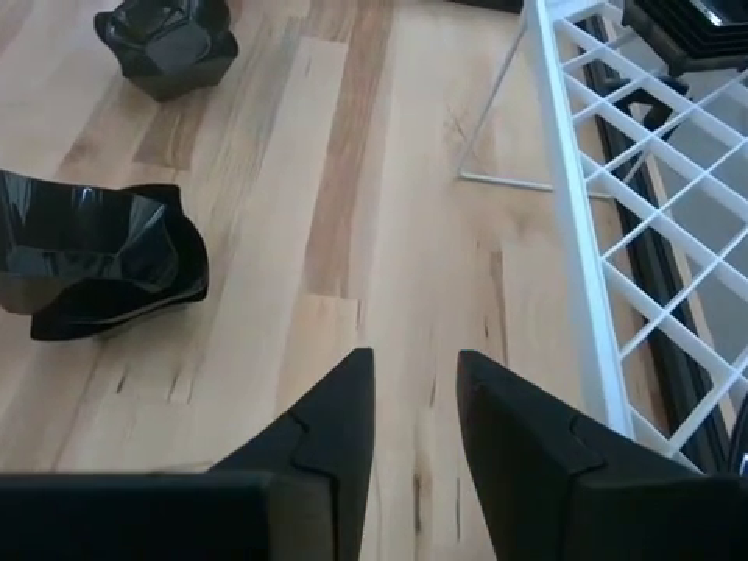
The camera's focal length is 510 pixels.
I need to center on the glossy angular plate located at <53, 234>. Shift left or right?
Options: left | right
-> left
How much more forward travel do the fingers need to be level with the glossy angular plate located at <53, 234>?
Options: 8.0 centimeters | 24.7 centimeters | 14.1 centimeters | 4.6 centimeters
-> 14.1 centimeters
